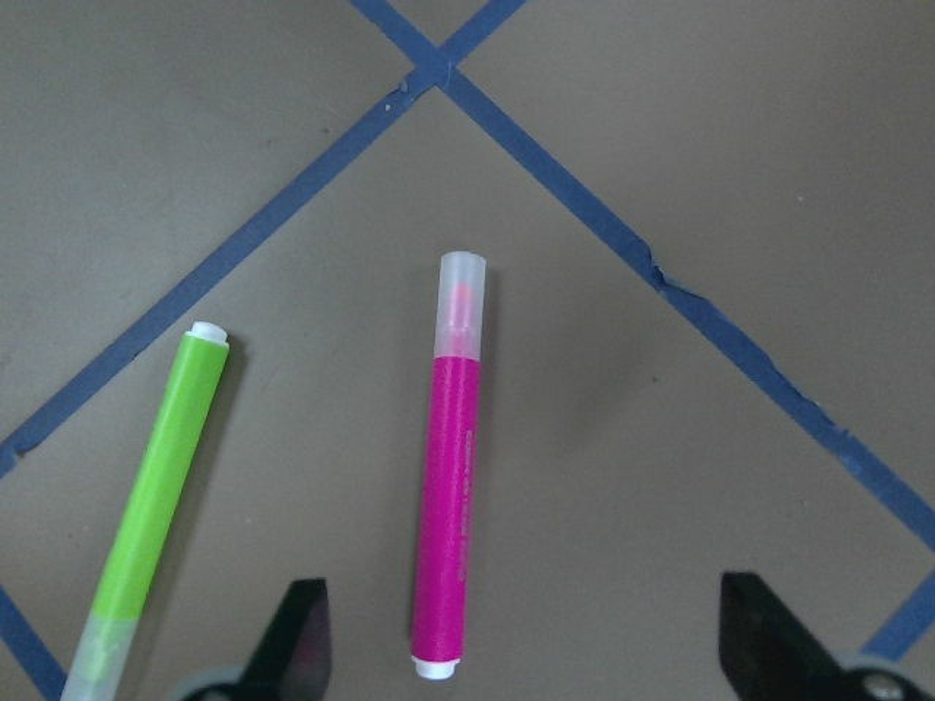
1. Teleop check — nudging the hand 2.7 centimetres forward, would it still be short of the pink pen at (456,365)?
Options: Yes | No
Yes
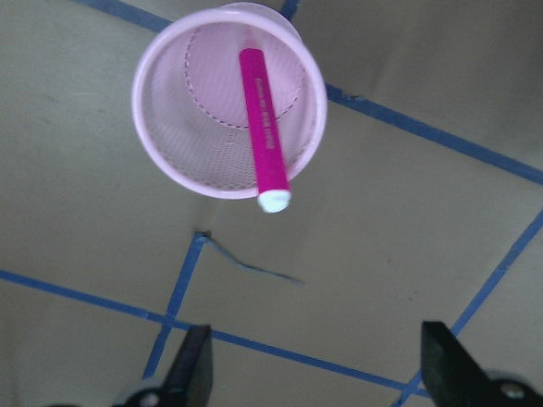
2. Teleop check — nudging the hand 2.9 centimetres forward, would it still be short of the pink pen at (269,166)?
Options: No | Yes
Yes
